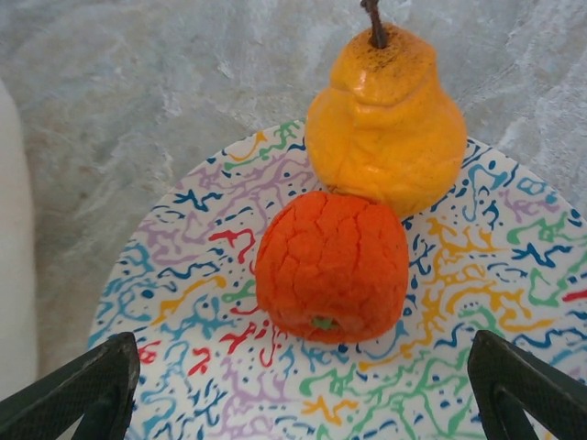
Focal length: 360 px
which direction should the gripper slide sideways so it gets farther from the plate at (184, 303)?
right
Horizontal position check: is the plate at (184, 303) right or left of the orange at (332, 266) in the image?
left
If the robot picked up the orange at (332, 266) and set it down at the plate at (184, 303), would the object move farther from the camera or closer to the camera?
farther
